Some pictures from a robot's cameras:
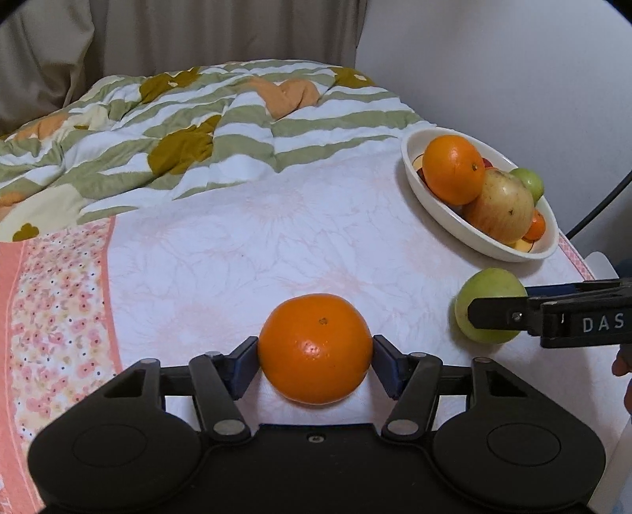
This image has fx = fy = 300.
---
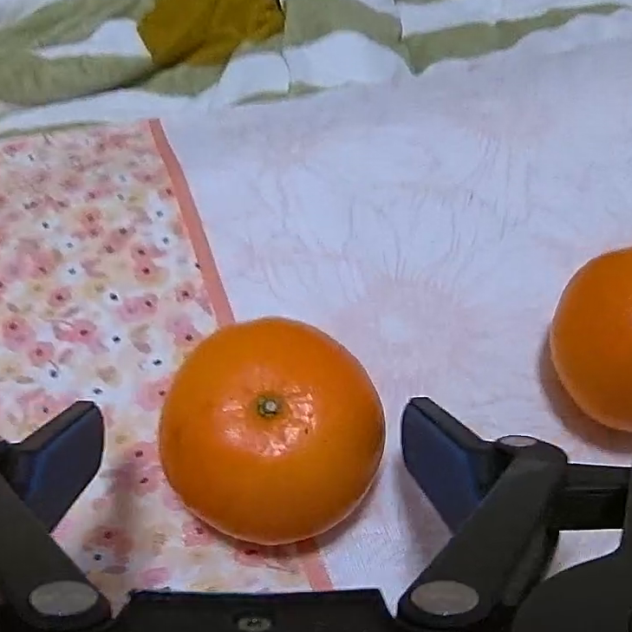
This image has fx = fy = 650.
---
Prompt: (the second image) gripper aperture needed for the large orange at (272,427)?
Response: ~5.8 cm

